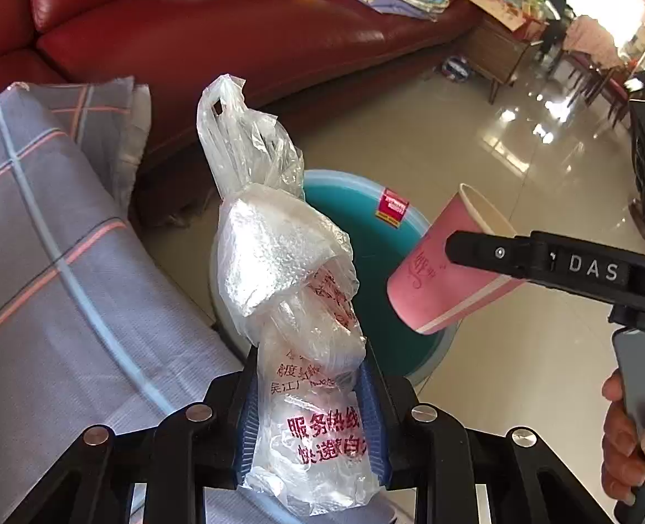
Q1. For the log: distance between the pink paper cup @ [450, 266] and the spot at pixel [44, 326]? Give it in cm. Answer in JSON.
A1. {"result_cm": 25.4}

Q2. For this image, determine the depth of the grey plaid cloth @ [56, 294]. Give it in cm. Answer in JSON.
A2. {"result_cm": 17.5}

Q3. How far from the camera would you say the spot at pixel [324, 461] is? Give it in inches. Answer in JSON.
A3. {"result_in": 3.6}

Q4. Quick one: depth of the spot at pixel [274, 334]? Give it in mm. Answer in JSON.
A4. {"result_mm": 103}

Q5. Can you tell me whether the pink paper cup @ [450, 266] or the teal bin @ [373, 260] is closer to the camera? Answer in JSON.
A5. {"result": "pink paper cup"}

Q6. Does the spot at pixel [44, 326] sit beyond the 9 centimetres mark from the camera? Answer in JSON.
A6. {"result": true}

